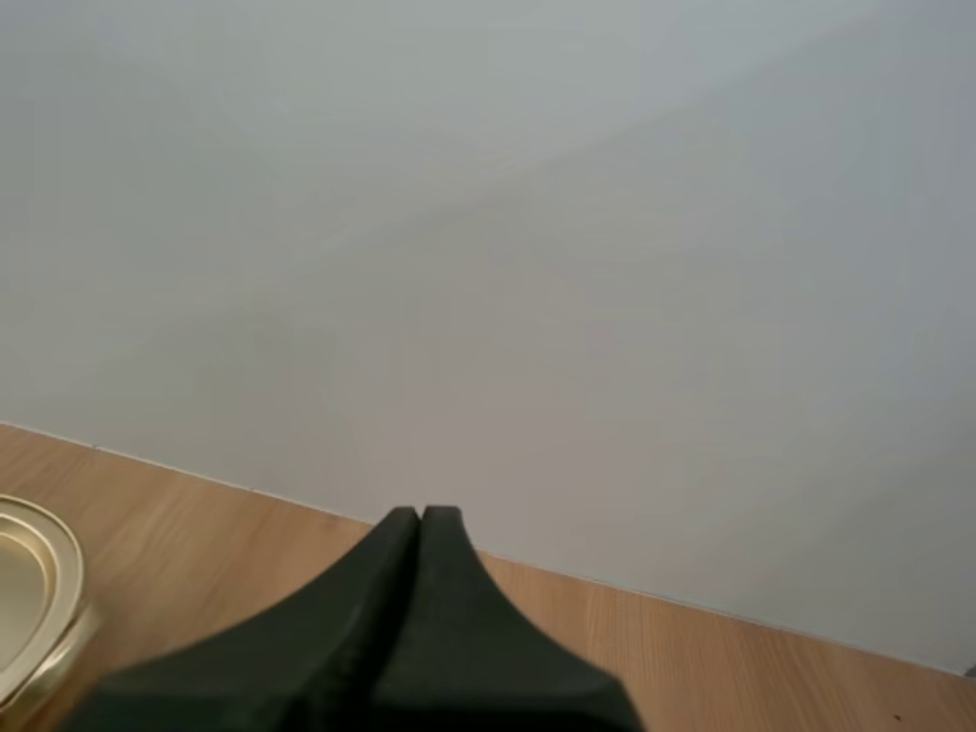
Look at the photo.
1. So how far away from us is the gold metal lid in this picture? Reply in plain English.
From where the picture was taken, the gold metal lid is about 284 millimetres away.
